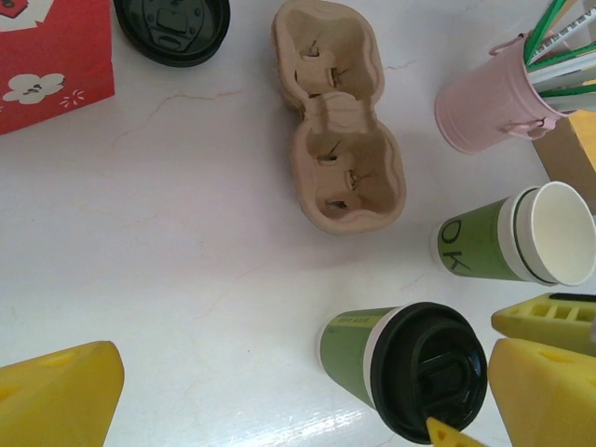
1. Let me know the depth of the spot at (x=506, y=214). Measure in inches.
Roughly 12.3 inches.
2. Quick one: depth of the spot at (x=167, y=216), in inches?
The depth is 11.8 inches.
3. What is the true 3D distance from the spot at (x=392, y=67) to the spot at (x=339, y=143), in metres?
My estimate is 0.159 metres.
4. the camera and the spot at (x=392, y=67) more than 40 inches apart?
no
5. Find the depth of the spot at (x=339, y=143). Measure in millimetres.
About 340 millimetres from the camera.
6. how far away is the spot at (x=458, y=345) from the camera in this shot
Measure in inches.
Roughly 9.3 inches.
